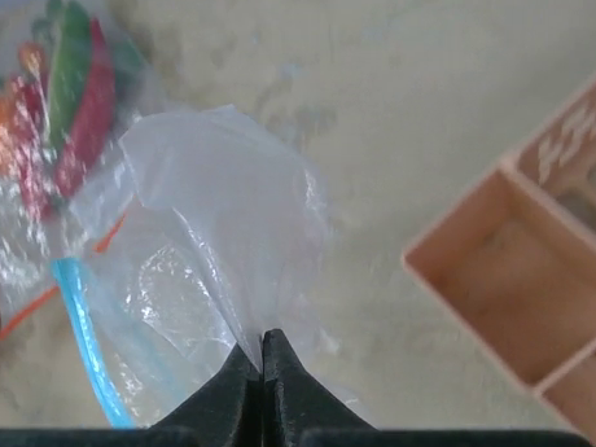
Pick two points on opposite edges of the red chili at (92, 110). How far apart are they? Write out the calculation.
Actual size: about 13.4 cm
Opposite edges: (73, 194), (107, 47)
Size in the image = sqrt((107 - 73)^2 + (194 - 47)^2) = 151 px
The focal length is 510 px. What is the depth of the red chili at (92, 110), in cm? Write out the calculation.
Depth = focal length * actual size / size in the image = 510 * 13.4 / 151 = 45.3 cm
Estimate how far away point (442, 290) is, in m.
0.312
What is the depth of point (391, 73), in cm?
35.3
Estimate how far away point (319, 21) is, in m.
0.388
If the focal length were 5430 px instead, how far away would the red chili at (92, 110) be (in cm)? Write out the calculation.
Depth = focal length * actual size / size in the image = 5430 * 13.4 / 151 = 481.9 cm
